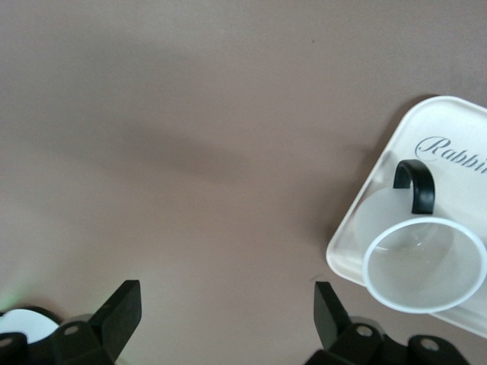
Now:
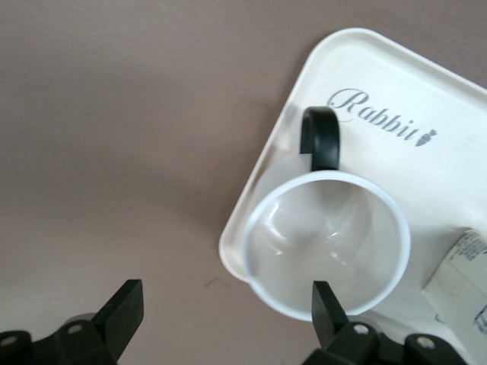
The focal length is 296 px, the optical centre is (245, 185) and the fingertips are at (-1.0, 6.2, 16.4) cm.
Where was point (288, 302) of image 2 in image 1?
[394, 299]
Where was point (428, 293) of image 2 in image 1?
out of view
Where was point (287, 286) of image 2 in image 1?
[390, 286]
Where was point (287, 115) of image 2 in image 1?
[383, 159]
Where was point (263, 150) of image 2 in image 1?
[364, 185]
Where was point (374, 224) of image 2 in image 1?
[455, 243]
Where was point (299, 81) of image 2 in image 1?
[395, 135]
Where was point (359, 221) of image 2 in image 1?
[440, 236]
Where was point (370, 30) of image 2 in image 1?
[459, 98]
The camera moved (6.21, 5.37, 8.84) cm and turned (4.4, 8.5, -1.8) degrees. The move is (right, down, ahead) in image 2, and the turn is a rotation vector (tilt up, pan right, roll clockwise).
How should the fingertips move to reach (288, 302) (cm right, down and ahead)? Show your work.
Same point in image 1: (394, 299)
Lens distortion: small
Corrected for the turn = (394, 299) rotated by (-4.4, -8.5, 1.8) degrees = (342, 322)
Disparity in x = 342 - 288 = 54 px
Pixels from centre = 342 - 245 = 97 px
Depth = (focal length * move right - pixels from centre * move ahead) / disparity = (296 * 6.21 - 97 * 8.84) / 54 = (1838.16 - 857.48) / 54 = 980.68 / 54 = 18.2 cm
Right of the camera = (x - centre x) * depth / focal length = (288 - 245) * 18.2 / 296 = 2.6 cm
Down from the camera = (y - centre y) * depth / focal length = (302 - 185) * 18.2 / 296 = 7.2 cm
Offset = (right, down, depth) - fingertips = (2.6, 7.2, 18.2) - (-1.0, 6.2, 16.4) = (3.6, 1.0, 1.8) cm
Is that point where the fingertips would close? no
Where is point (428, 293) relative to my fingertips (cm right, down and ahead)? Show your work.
Same point in image 1: out of view, so can't triangulate
Estimated depth ~ 25.3 cm
Right of the camera ~ 15.8 cm
Down from the camera ~ 9.3 cm
Offset = (right, down, depth) - fingertips = (15.8, 9.3, 25.3) - (-1.0, 6.2, 16.4) = (16.8, 3.1, 8.9) cm
Is that point where the fingertips would close? no
